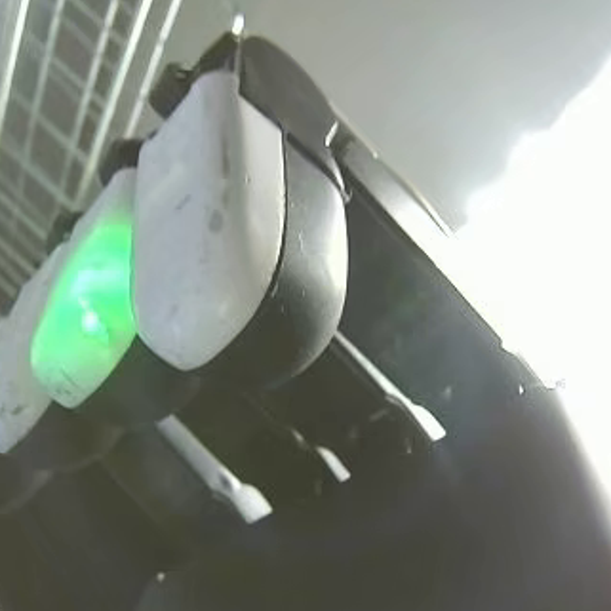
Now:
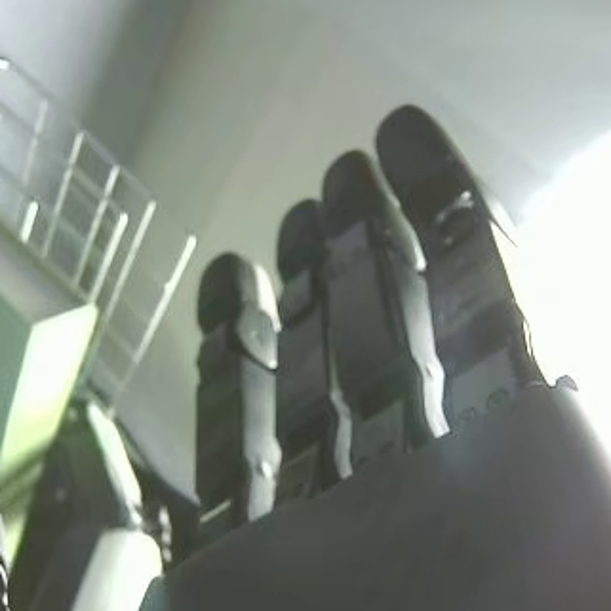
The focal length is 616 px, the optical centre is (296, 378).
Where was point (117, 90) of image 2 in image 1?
out of view
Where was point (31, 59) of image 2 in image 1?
out of view
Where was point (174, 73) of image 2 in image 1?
out of view
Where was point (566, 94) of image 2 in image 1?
out of view
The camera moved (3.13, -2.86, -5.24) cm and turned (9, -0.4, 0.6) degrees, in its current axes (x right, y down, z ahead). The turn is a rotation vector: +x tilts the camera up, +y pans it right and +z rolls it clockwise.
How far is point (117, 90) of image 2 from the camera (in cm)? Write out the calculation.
Same point in image 1: out of view, so can't triangulate
Depth by eye ≈ 41.8 cm
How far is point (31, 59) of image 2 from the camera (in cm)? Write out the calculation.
Same point in image 1: out of view, so can't triangulate
Depth by eye ≈ 34.9 cm
